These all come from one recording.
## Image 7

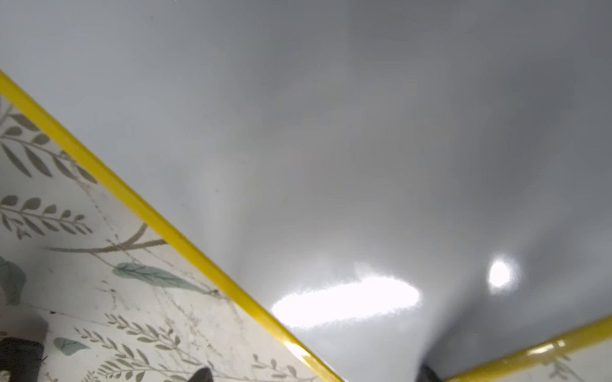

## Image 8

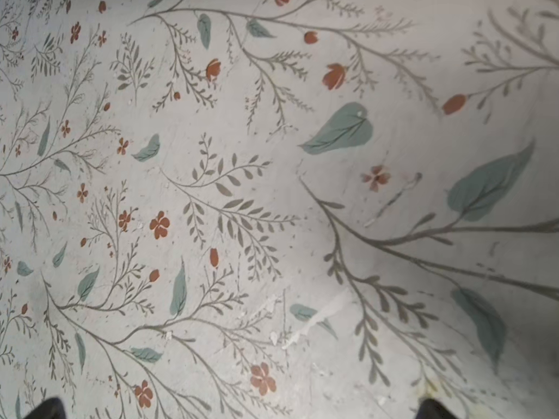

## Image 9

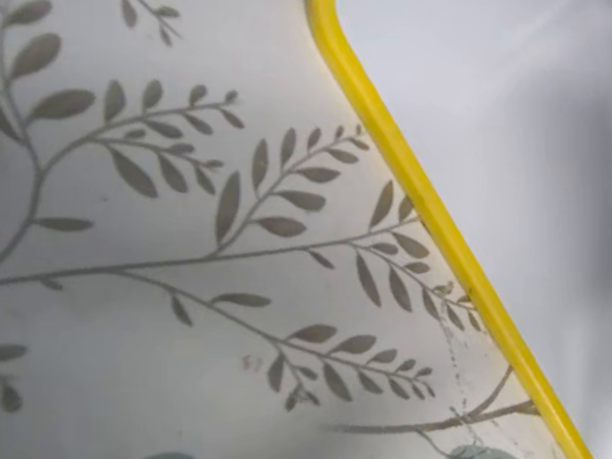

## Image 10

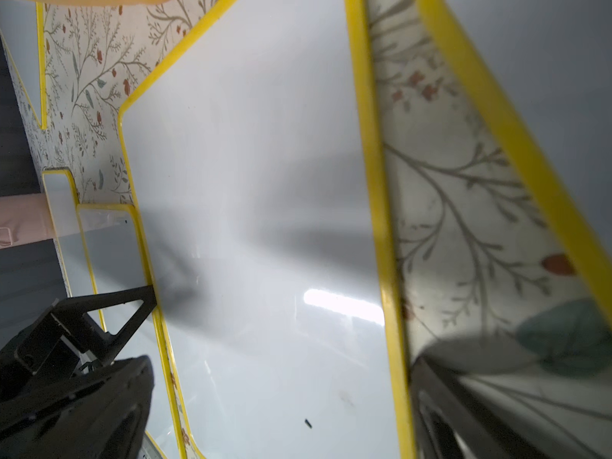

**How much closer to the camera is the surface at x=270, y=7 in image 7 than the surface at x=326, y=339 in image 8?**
9.7 centimeters.

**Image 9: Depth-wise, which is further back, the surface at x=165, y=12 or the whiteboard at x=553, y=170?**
The whiteboard at x=553, y=170.

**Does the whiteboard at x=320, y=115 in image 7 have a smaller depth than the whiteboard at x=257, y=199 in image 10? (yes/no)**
Yes.

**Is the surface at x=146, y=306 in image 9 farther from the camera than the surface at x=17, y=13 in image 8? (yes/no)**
No.

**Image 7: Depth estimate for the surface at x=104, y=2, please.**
~7.4 centimeters.

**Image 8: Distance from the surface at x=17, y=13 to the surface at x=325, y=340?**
~43.5 centimeters.

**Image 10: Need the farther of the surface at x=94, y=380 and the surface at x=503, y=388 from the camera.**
The surface at x=94, y=380.

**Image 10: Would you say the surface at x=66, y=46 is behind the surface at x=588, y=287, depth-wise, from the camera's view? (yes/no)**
Yes.

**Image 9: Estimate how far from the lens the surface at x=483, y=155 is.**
~18.2 centimeters.

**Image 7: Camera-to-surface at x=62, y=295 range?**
~12.9 centimeters.

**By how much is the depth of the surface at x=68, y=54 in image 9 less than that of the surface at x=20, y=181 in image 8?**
19.1 centimeters.

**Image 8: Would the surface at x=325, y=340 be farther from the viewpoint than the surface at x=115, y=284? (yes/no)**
No.

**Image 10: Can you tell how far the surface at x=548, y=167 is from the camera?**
~7.0 centimeters.

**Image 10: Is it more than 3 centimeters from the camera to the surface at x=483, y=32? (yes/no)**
Yes.

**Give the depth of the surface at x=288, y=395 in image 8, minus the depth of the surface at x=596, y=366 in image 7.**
9.2 centimeters.

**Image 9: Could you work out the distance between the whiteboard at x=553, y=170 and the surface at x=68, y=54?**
~13.7 centimeters.

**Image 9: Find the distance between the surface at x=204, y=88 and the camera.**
~14.2 centimeters.

